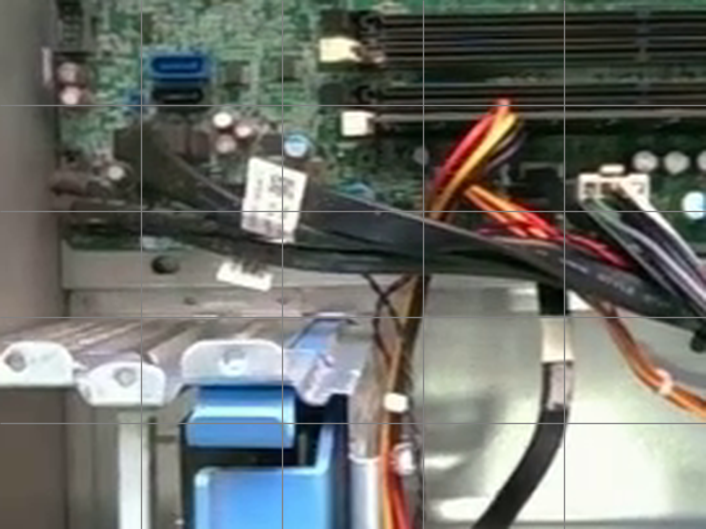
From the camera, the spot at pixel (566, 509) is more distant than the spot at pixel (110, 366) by 15.5 cm.
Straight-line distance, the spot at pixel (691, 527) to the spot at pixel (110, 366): 22.1 cm.
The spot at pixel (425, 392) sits 32.4 cm from the camera.
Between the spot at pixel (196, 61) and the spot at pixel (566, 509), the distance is 17.8 cm.
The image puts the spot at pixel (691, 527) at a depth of 32.2 cm.
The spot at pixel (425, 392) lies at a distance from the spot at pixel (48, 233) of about 12.4 cm.
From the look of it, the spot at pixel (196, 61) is 30.2 cm from the camera.
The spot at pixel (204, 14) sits 30.6 cm from the camera.
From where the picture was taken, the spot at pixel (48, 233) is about 30.6 cm away.
